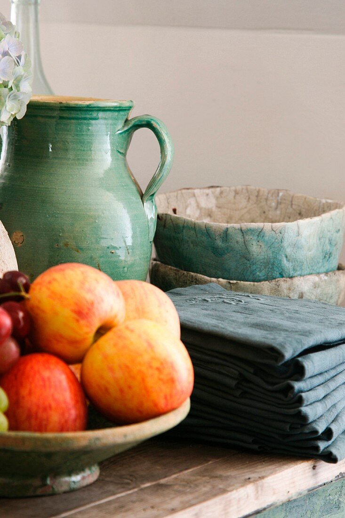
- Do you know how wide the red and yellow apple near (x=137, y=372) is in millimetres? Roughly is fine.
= 73
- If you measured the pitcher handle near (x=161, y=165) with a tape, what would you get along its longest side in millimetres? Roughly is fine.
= 122
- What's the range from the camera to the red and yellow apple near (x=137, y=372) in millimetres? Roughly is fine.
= 649
